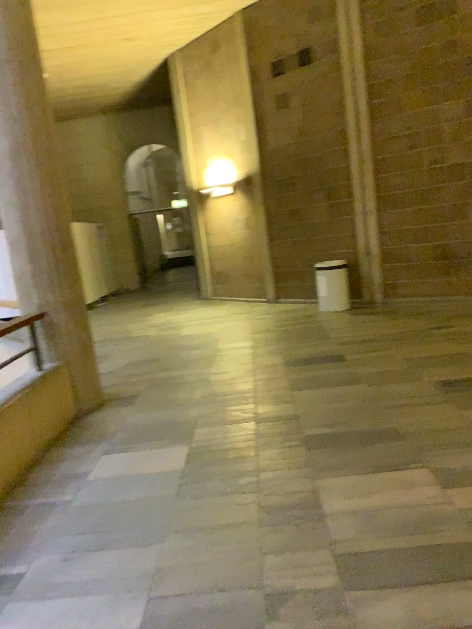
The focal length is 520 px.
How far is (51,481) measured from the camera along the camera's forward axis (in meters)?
3.25

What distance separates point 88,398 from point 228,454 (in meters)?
1.73

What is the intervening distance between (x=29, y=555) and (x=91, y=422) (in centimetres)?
177

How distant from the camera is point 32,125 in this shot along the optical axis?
4094 millimetres

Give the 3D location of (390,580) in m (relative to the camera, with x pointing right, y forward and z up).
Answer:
(0.59, 2.00, -1.04)

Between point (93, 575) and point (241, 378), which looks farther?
point (241, 378)

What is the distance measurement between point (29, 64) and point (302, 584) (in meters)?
4.13

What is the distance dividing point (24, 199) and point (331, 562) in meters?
3.38

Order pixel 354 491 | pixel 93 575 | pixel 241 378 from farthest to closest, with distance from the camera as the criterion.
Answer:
pixel 241 378 → pixel 354 491 → pixel 93 575

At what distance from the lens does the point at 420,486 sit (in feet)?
8.60

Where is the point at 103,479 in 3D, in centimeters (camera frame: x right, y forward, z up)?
(-80, 318, -104)

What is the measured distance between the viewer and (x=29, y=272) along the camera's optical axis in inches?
164

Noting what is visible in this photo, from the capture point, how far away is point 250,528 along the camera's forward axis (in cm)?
246

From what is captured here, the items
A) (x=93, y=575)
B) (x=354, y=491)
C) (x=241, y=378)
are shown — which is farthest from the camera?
(x=241, y=378)

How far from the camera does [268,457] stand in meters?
3.18

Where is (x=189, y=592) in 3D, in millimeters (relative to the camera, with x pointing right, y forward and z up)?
(-180, 2072, -1125)

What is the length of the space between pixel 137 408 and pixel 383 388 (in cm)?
201

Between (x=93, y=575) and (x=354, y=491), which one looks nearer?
(x=93, y=575)

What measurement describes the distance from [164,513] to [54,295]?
2269mm

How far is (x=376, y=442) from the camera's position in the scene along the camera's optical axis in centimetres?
319

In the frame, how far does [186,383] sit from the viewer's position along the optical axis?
489cm

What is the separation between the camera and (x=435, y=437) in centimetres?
314
